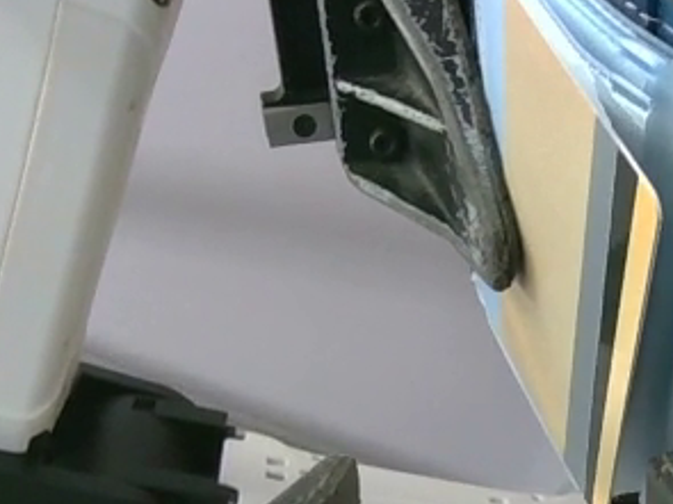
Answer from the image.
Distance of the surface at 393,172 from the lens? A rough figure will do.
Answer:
22 centimetres
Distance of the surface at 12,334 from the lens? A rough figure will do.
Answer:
33 centimetres
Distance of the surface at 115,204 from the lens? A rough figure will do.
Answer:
33 centimetres
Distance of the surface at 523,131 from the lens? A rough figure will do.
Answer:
15 centimetres
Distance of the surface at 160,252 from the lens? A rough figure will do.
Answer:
69 centimetres
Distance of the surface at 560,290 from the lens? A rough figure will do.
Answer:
15 centimetres
